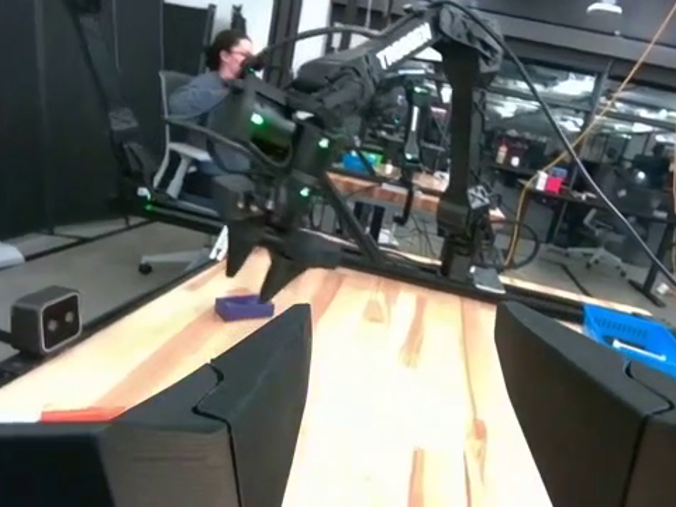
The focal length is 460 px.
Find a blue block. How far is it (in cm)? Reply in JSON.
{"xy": [237, 307], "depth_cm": 52.9}
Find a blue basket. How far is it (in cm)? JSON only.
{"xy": [637, 337], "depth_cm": 65.6}
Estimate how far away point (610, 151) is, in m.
4.218
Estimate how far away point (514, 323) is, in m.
0.094
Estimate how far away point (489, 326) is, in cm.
67.6
